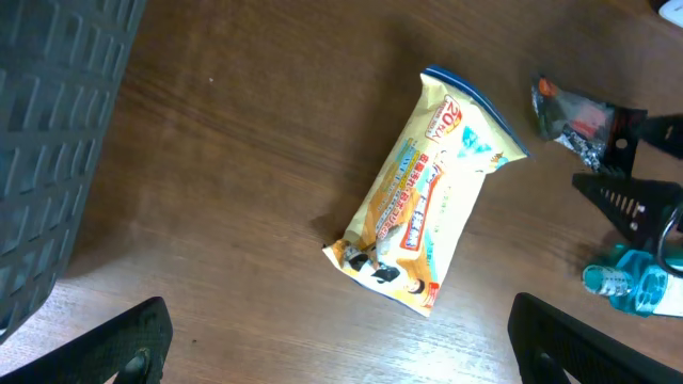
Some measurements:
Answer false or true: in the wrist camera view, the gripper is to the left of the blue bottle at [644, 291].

true

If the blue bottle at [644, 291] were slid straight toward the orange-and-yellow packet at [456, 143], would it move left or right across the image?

left

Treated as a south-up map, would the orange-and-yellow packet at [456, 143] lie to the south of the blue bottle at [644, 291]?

yes

